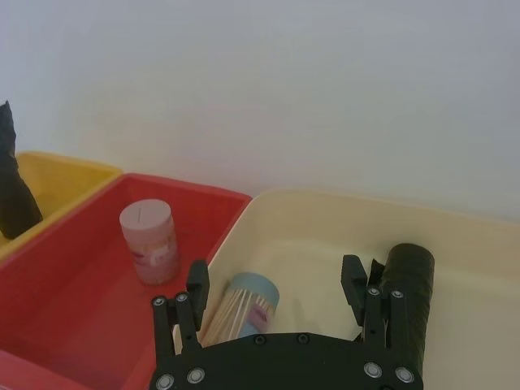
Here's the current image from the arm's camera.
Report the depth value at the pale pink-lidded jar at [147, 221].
29.8 cm
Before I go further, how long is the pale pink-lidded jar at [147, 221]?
8.9 cm
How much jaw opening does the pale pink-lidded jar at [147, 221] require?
4.3 cm
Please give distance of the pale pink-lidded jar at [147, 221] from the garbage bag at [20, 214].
18.8 cm
